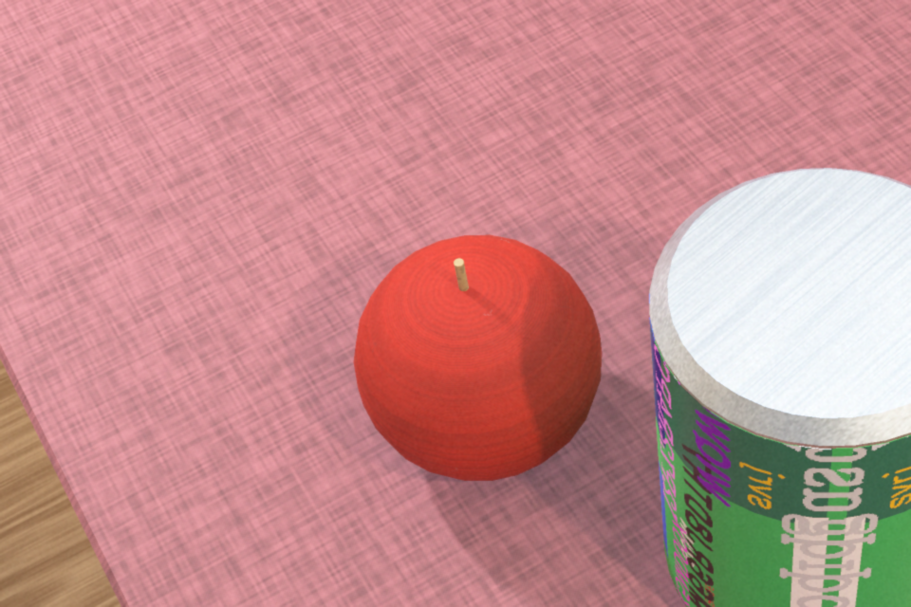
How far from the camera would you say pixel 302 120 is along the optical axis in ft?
1.850

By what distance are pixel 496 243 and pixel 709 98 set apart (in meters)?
0.131

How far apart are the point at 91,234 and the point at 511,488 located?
0.169 m

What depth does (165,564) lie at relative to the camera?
466 mm

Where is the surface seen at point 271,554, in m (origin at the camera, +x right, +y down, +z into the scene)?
(-0.050, 0.068, 0.464)

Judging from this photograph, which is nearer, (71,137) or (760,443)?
(760,443)

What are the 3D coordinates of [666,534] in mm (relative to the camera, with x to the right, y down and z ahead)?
(52, 57, 425)

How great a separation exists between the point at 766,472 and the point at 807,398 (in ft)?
0.067

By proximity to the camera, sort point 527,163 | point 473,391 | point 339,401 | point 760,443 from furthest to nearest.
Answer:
point 527,163 → point 339,401 → point 473,391 → point 760,443

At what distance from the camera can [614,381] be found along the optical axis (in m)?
0.484

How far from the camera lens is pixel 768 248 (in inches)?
14.43

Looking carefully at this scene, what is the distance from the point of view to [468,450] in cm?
43.4

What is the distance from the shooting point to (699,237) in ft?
1.217

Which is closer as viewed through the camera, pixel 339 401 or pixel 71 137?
pixel 339 401

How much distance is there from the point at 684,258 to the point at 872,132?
7.28 inches

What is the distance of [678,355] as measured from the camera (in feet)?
1.163

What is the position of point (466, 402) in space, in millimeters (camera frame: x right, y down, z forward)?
(3, 25, 427)

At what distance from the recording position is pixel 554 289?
439 millimetres

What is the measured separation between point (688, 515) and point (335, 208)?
0.618 feet

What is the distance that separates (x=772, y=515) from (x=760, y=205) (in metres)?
0.067

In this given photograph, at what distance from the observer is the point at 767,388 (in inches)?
13.57

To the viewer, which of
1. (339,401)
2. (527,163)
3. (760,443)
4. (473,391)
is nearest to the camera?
(760,443)

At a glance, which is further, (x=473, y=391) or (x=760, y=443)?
(x=473, y=391)
